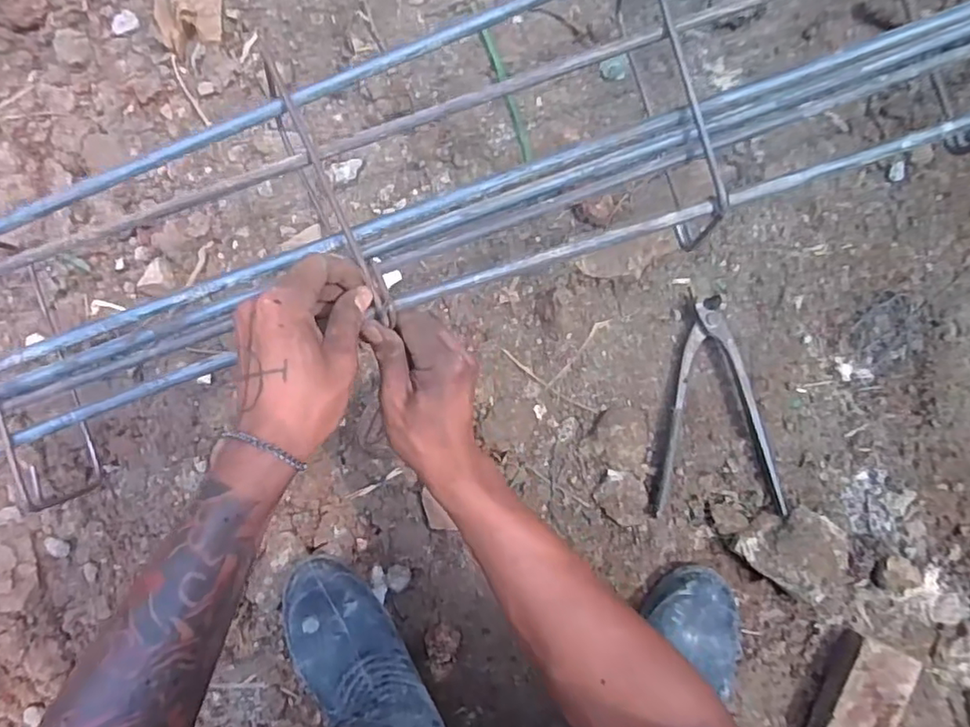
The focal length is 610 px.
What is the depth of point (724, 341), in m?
0.573
